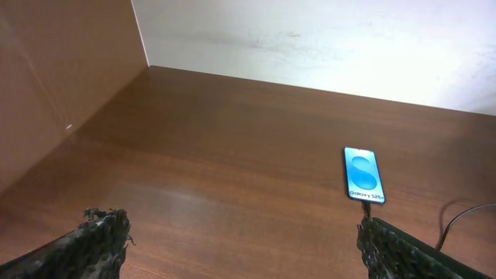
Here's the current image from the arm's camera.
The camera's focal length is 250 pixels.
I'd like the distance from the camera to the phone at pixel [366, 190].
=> 21.4 inches
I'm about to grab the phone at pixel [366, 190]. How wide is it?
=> 3.0 inches
